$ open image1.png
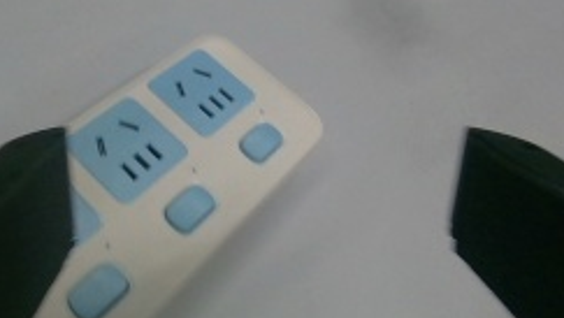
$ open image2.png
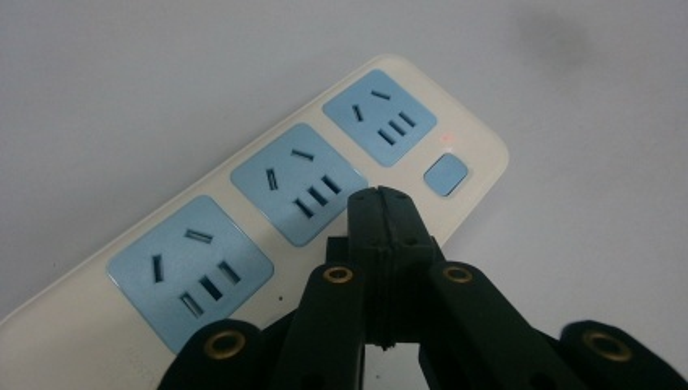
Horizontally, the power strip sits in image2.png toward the left.
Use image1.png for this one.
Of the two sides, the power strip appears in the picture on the left.
